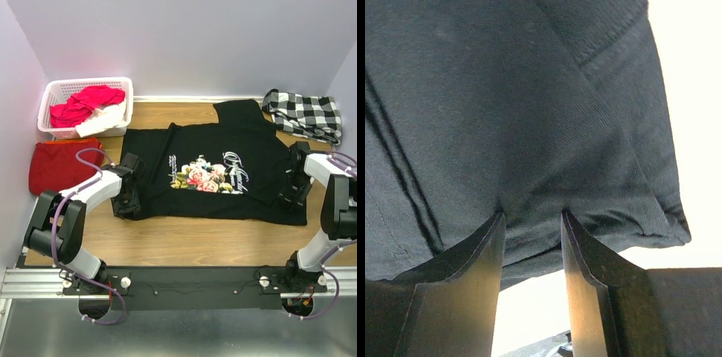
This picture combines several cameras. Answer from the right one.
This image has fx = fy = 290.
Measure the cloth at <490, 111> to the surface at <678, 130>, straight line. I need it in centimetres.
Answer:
8.2 centimetres.
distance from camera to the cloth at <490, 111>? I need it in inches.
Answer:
4.6 inches.
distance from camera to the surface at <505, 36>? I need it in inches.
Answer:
3.9 inches.
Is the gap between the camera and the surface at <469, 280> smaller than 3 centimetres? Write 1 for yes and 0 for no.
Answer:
0
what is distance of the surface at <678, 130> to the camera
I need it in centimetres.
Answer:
12.9 centimetres.
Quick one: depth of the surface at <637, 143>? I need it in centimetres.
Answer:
13.6 centimetres.
